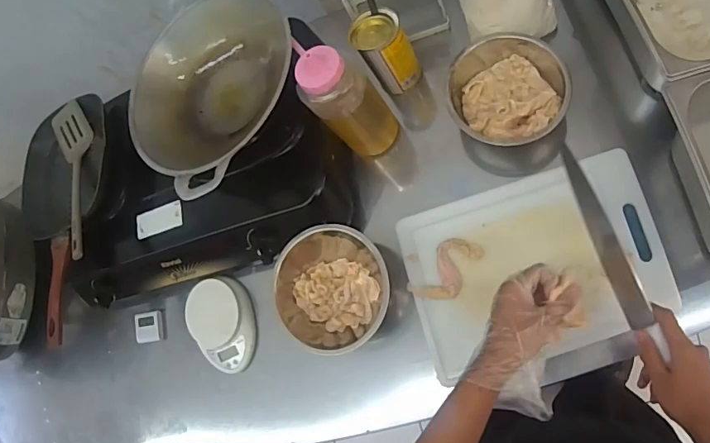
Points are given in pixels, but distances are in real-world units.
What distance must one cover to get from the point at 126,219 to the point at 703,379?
877mm

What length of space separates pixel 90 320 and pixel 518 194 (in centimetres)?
91.0

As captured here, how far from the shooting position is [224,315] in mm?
779

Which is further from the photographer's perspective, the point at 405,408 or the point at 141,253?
the point at 141,253

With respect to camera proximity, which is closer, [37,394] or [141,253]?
[141,253]

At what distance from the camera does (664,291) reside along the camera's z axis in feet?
1.892

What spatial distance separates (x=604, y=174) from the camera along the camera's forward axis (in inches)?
24.94

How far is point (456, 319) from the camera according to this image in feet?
2.191

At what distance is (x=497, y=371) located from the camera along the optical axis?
48.7cm

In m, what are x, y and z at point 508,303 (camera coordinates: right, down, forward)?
(0.161, 0.088, 0.515)

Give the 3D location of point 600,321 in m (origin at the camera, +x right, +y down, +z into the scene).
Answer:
(0.348, 0.146, 0.660)

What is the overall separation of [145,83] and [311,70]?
0.987ft

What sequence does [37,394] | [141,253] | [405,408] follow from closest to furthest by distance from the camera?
[405,408]
[141,253]
[37,394]

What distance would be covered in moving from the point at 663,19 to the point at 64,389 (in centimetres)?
134.5

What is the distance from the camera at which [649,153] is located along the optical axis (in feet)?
2.355

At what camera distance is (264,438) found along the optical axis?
748 mm

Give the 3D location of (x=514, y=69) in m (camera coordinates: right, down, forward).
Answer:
(0.226, -0.224, 0.689)

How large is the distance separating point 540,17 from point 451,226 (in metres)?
0.340

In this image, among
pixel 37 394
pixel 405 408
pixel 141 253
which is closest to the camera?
pixel 405 408

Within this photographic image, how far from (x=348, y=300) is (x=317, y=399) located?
169 mm

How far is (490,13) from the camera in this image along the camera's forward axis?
66.5 centimetres

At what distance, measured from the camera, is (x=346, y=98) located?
61.3 cm
